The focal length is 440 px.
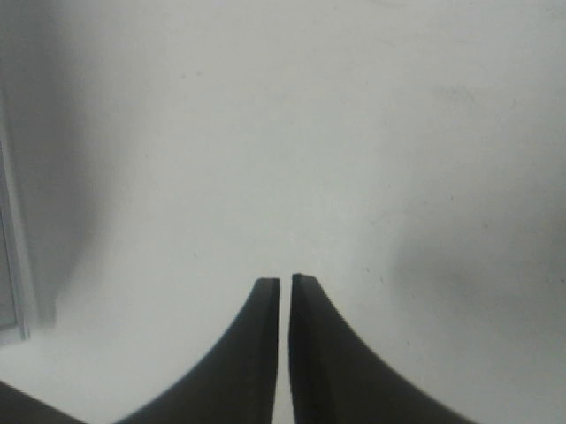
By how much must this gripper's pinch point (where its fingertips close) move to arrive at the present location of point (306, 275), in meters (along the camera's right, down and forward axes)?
(0.011, 0.009, 0.099)

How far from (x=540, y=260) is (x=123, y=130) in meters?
0.228

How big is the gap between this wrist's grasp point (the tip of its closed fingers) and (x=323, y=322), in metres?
0.032

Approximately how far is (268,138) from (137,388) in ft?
0.516

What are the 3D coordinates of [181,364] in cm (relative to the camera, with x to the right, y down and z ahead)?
(-5.5, 9.1, 23.9)

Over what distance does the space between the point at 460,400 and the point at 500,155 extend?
10.7 centimetres

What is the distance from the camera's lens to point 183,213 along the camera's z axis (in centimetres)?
24.7

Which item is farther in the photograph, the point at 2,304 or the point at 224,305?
the point at 2,304

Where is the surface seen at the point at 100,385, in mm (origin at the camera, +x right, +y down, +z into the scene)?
(-105, 110, 258)

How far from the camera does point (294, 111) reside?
0.228 m

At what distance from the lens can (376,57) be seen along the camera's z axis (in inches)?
8.47

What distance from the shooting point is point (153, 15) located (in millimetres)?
264

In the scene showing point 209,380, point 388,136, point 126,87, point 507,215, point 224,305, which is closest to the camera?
point 209,380

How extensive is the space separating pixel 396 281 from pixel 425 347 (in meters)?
0.031

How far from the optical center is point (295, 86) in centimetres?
22.9

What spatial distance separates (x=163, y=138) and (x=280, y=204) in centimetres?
8.3

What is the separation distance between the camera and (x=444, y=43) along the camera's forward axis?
0.671 ft

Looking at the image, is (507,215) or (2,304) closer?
(507,215)

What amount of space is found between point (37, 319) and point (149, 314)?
84mm

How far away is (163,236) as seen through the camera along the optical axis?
250 millimetres

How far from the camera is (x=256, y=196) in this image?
231 millimetres

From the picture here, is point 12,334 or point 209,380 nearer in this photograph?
point 209,380

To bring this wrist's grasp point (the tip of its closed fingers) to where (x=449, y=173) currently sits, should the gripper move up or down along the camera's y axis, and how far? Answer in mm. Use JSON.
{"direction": "up", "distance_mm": 41}

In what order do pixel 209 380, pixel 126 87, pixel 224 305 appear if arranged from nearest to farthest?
pixel 209 380, pixel 224 305, pixel 126 87

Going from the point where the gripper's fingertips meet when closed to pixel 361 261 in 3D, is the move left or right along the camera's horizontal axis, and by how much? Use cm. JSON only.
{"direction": "right", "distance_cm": 3.7}

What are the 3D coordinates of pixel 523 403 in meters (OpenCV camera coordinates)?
(0.099, 0.086, 0.183)

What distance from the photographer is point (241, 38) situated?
24.2 cm
